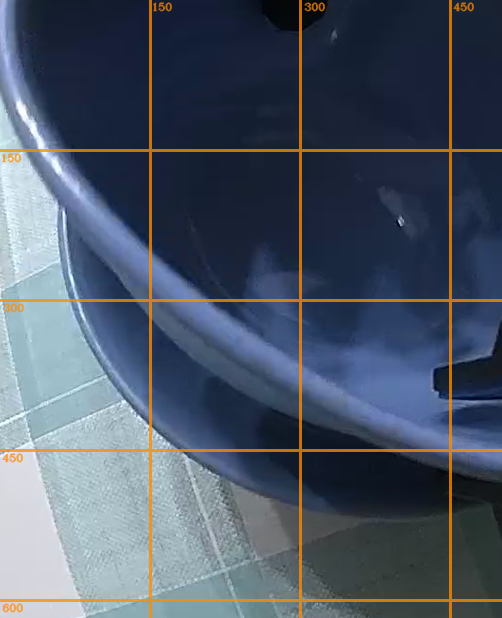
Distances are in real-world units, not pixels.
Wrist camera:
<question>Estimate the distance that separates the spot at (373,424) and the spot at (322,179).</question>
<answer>11.9 centimeters</answer>
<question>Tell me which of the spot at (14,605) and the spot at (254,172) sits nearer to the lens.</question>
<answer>the spot at (254,172)</answer>
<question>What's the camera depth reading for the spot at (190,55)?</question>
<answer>15.4 centimeters</answer>
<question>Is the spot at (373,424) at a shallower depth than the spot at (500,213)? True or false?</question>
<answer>true</answer>
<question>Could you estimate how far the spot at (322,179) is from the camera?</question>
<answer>17.7 centimeters</answer>
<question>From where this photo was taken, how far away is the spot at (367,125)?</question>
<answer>18.2 centimeters</answer>
